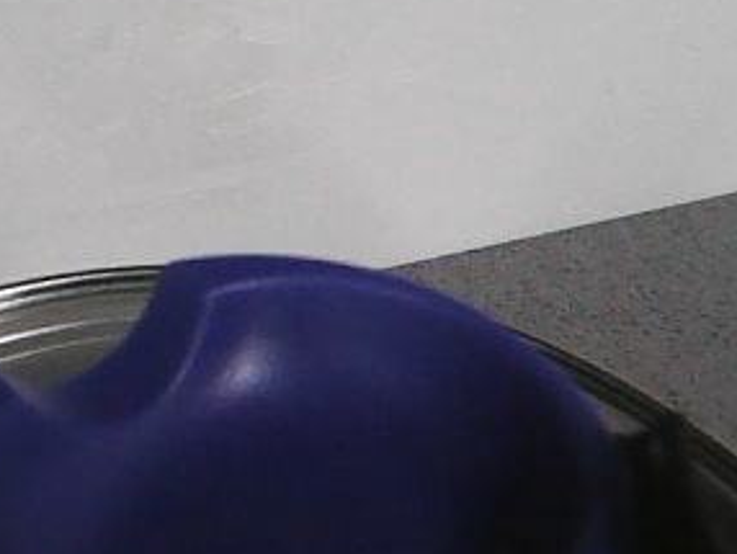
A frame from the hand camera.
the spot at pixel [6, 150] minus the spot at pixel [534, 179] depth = -10.4cm.
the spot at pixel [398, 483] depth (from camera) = 12.0cm.
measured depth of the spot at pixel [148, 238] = 40.7cm.
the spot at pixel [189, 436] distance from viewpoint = 11.8cm.
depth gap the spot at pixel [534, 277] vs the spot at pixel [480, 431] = 34.2cm.
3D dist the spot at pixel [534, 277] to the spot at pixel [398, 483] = 35.0cm.
